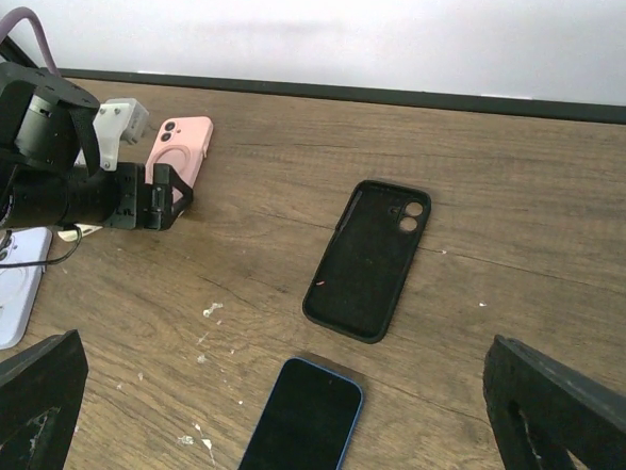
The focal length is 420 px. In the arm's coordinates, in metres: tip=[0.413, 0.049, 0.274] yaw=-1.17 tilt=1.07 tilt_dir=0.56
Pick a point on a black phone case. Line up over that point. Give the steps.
Black phone case: pixel (357, 284)
Spot straight below the gripper: (384, 458)
Gap right in the image ≈ -0.007 m
Gap up in the image ≈ 0.135 m
Image right, in the arm's axes = (cos(yaw), sin(yaw)) = (cos(-1.17), sin(-1.17)) = (0.390, -0.921)
Image up, in the arm's axes = (-sin(yaw), cos(yaw)) = (0.921, 0.390)
Move = gap right · image right + gap up · image up = -0.007 · (0.390, -0.921) + 0.135 · (0.921, 0.390) = (0.122, 0.059) m
Goal = tip + move = (0.413, 0.049) + (0.122, 0.059) = (0.535, 0.108) m
Distance to move = √(0.122² + 0.059²) = 0.136 m
Already lined up (within 0.02 m)? 0.136 ≥ 0.02, so no
